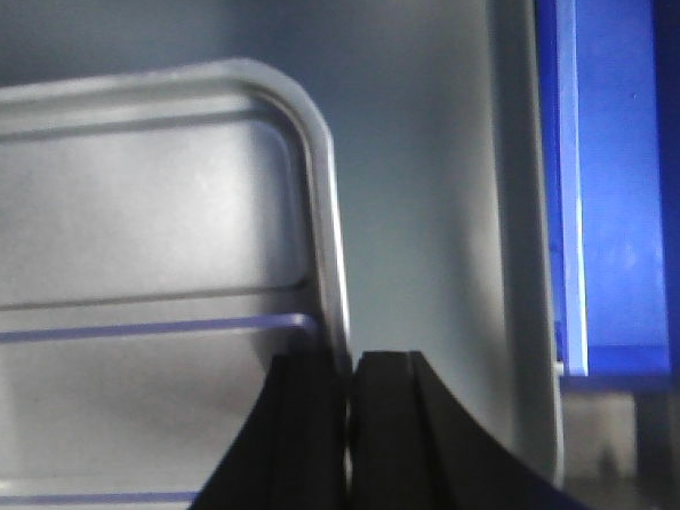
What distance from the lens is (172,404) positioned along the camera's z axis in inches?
5.08

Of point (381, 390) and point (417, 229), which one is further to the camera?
point (417, 229)

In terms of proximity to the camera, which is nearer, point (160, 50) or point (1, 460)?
point (1, 460)

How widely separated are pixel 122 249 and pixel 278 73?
2.03 inches

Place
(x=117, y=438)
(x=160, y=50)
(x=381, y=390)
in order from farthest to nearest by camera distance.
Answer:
(x=160, y=50)
(x=117, y=438)
(x=381, y=390)

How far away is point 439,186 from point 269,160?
111 millimetres

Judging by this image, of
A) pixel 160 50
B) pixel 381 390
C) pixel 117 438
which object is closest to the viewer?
pixel 381 390

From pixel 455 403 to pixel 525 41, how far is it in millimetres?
163

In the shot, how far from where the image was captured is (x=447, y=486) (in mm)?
70

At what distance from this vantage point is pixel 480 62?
21.1cm

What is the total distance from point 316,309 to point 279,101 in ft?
0.14

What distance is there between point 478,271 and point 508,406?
0.177 ft

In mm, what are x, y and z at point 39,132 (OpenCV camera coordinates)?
(-64, -26, 120)

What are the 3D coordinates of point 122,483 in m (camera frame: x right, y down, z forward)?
(-0.051, 0.053, 0.135)

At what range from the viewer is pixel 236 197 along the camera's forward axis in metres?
0.12

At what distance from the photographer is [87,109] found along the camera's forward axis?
117 millimetres

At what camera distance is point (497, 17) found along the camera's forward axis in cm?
20.7

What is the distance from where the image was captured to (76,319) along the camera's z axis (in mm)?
127

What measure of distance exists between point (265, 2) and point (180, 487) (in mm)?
153

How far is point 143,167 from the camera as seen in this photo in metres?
0.12

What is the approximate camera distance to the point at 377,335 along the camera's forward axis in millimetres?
215

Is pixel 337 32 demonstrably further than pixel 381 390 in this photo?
Yes

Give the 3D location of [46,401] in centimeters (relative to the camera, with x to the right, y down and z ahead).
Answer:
(-6.8, 3.4, 13.2)
